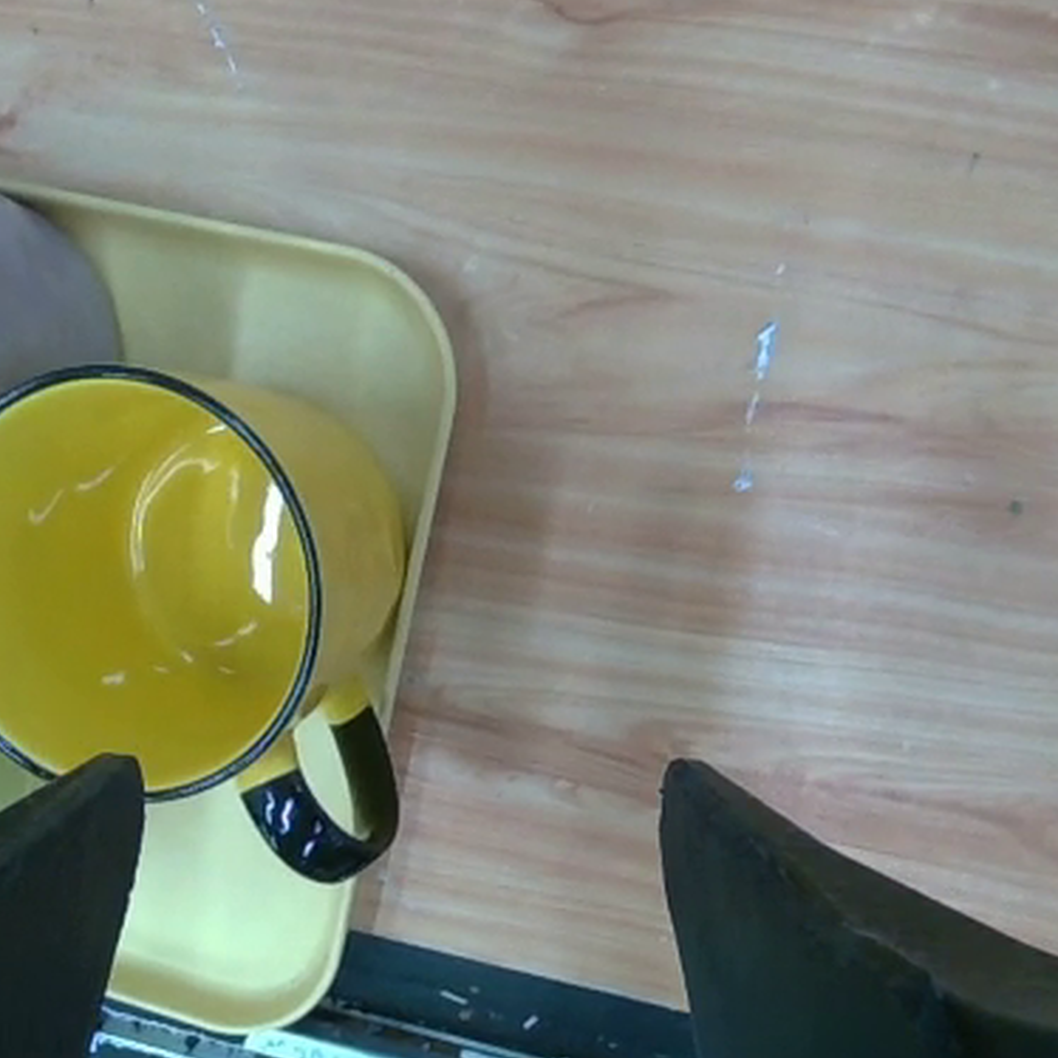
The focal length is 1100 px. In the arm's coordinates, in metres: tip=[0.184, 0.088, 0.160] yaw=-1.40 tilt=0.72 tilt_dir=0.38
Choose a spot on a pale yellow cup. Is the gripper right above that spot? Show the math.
Pale yellow cup: pixel (159, 558)
Going straight down, the gripper lands at: (521, 626)
Error right in the picture ≈ -0.093 m
Error up in the picture ≈ 0.018 m
Picture right, in the arm's axes = (cos(yaw), sin(yaw)) = (cos(-1.40), sin(-1.40)) = (0.170, -0.985)
Picture up, in the arm's axes = (-sin(yaw), cos(yaw)) = (0.985, 0.170)
Move = error right × picture right + error up × picture up = -0.093 × (0.170, -0.985) + 0.018 × (0.985, 0.170) = (0.002, 0.095) m
New position = tip + move = (0.184, 0.088) + (0.002, 0.095) = (0.186, 0.183) m
Length of the move = √(0.002² + 0.095²) = 0.095 m
Lined up (within 0.02 m)? 0.095 ≥ 0.02, so no
